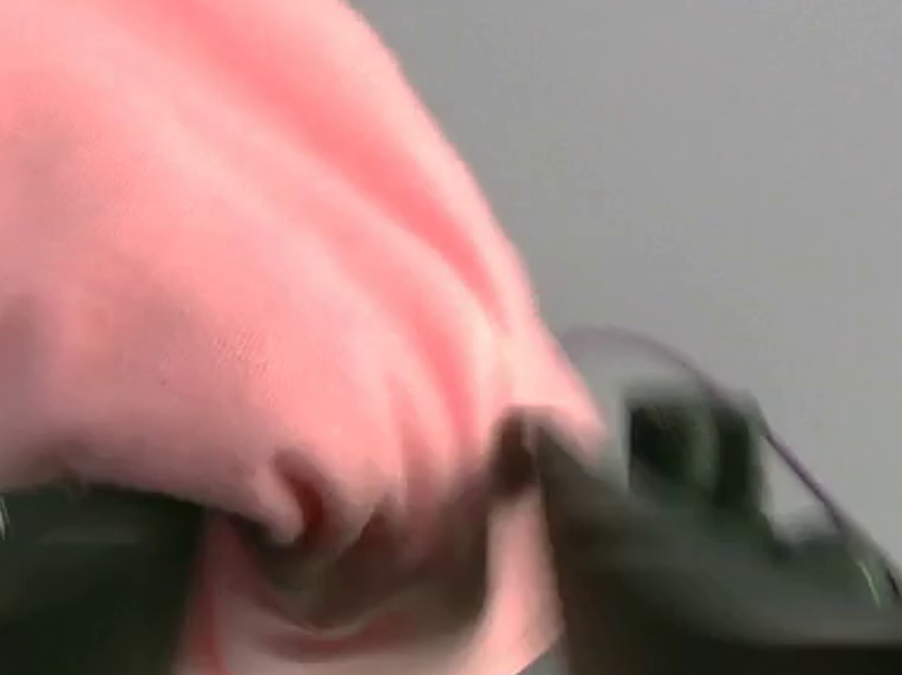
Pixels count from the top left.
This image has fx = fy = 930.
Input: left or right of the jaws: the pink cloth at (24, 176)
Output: The lateral correction needed for the pink cloth at (24, 176) is to the left.
